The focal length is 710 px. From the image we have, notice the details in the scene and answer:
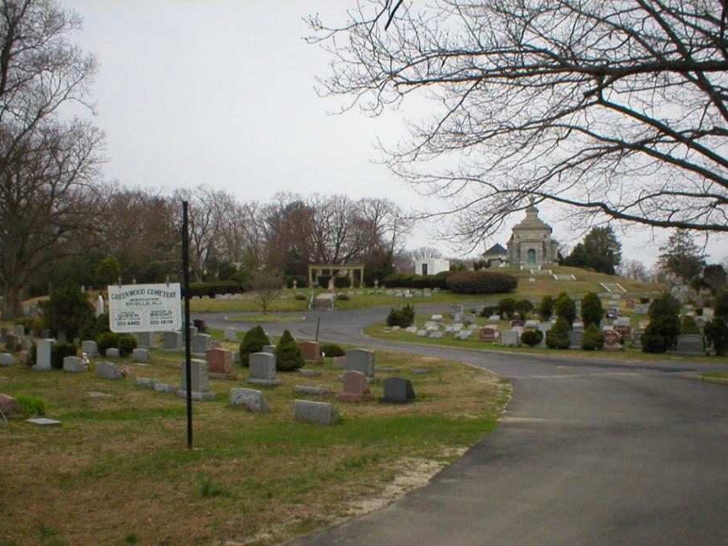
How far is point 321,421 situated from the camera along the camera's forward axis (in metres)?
11.1

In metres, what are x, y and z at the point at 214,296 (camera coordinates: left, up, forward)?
(14.05, -2.23, 67.14)

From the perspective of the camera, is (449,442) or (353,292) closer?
(449,442)

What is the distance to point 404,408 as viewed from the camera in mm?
13519

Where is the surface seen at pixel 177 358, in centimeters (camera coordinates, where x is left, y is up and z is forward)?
(636, -290, 2441)

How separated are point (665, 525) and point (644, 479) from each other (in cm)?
161

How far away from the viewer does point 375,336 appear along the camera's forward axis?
37.2 metres

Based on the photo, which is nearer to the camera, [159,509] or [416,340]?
[159,509]

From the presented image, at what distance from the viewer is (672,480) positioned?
7.30 metres

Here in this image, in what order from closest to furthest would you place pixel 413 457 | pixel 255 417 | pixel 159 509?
pixel 159 509 → pixel 413 457 → pixel 255 417

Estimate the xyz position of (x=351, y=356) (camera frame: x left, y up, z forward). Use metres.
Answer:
(0.32, -2.19, 18.73)

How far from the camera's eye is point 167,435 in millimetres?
10294

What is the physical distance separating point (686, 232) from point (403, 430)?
416 inches

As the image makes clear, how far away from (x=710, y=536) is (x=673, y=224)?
354 inches

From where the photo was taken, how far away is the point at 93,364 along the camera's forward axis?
21303 mm

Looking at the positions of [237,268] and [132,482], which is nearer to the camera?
[132,482]

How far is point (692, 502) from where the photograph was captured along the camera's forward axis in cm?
648

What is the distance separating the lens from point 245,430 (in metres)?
10.6

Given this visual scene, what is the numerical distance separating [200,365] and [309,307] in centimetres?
4326

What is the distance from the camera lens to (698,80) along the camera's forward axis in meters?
10.7

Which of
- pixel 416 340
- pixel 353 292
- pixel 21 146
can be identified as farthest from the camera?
pixel 353 292

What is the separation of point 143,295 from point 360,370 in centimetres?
968

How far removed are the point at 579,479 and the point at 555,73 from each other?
185 inches
